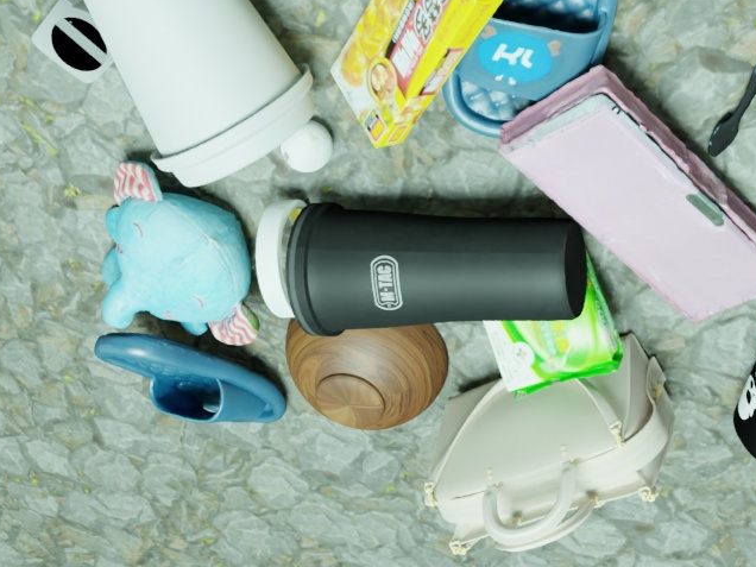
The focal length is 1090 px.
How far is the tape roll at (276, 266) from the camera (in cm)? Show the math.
Opposite edges: (289, 199), (275, 316)
Actual size parallel to the image plane ≈ 9.5 cm
Size in the image = √((289 - 275)² + (316 - 199)²) = 118 px
Distance from the camera = focal length · actual size / size in the image = 1090 · 9.5 / 118 = 87.8 cm
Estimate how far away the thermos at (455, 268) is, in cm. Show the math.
Opposite edges: (286, 268), (586, 268)
Actual size parallel to the image plane ≈ 22.6 cm
Size in the image = 586 - 286 = 300 px
Distance from the camera = focal length · actual size / size in the image = 1090 · 22.6 / 300 = 82.1 cm
